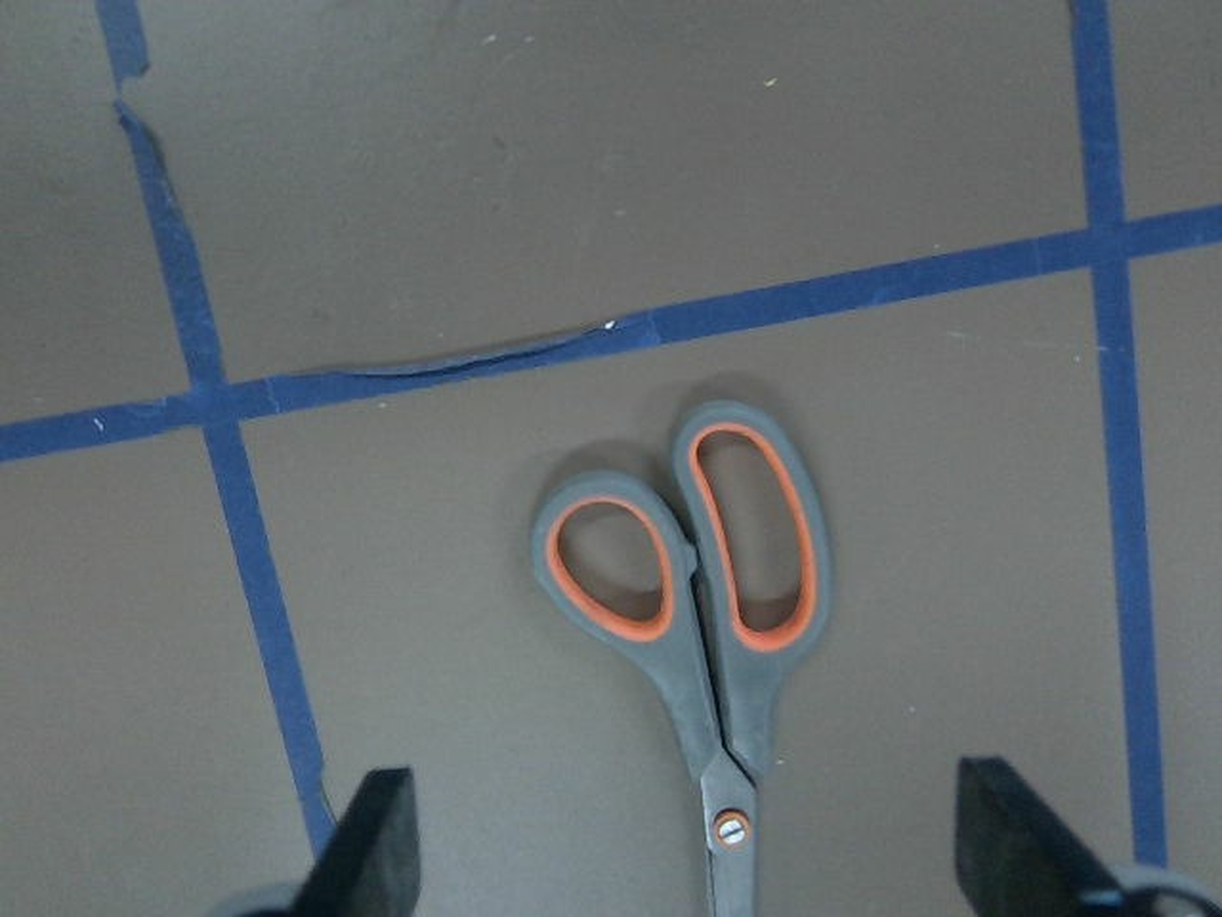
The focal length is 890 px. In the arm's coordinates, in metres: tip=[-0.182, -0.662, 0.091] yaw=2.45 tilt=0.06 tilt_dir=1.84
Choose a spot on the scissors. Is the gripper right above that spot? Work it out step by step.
Scissors: at (711, 669)
Going straight down, the gripper lands at: (648, 637)
Gap right in the picture ≈ 0.019 m
Gap up in the picture ≈ -0.012 m
Picture right, in the arm's axes = (cos(yaw), sin(yaw)) = (cos(2.45), sin(2.45)) = (-0.770, 0.638)
Picture up, in the arm's axes = (-sin(yaw), cos(yaw)) = (-0.638, -0.770)
Move = gap right * picture right + gap up * picture up = 0.019 * (-0.770, 0.638) + (-0.012) * (-0.638, -0.770) = (-0.007, 0.021) m
New position = tip + move = (-0.182, -0.662) + (-0.007, 0.021) = (-0.189, -0.641) m
Length of the move = sqrt((-0.007)^2 + 0.021^2) = 0.022 m
Lined up (within 0.02 m)? 0.022 >= 0.02, so no
